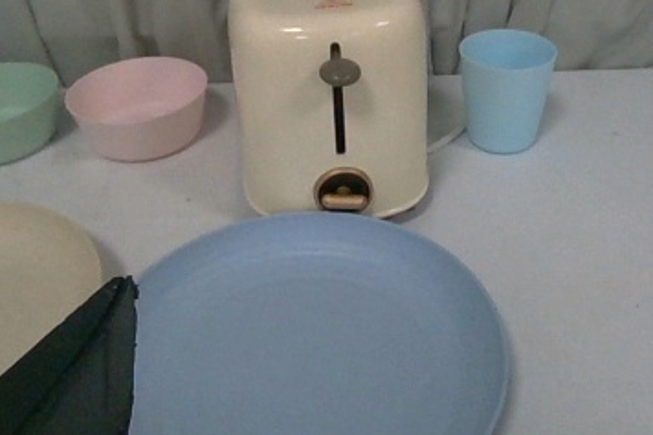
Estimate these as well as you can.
How far in the gripper's pointing direction does the blue plate at pixel (309, 375) lie beyond the fingertips? No need to be exact. -> Estimated 20 cm.
Which way to the blue plate at pixel (309, 375) from the tool tip, left or right? -> Hmm, left.
